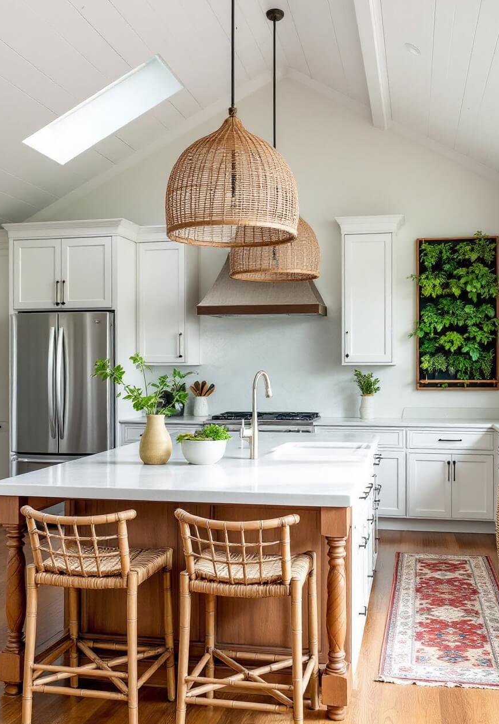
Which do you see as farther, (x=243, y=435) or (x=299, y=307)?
(x=299, y=307)

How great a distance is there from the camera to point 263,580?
2432mm

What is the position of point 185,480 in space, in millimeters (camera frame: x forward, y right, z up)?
(2842, -253, -470)

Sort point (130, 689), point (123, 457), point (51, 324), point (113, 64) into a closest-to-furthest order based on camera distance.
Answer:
1. point (130, 689)
2. point (123, 457)
3. point (113, 64)
4. point (51, 324)

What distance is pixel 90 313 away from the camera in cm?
580

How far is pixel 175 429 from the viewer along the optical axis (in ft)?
19.1

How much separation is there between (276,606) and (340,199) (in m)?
4.17

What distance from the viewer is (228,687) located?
2.77 m

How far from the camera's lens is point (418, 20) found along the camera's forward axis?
13.5 ft

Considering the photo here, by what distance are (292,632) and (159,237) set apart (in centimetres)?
430

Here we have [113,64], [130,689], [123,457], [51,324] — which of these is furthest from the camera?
[51,324]

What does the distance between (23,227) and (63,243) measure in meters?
0.37

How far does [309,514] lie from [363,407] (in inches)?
125

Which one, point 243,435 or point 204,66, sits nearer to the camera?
point 243,435

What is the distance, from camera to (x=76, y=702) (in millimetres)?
2789

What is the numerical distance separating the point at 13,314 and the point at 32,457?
3.92 ft

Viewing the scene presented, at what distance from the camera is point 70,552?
2602mm

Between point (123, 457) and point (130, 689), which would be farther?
point (123, 457)

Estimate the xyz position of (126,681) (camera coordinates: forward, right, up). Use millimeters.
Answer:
(2754, -475, -1235)

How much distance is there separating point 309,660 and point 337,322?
3.89 m

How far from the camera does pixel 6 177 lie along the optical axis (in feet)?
18.7

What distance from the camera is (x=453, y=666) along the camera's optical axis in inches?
122

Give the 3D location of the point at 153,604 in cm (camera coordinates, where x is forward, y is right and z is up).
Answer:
(299, -40, -102)
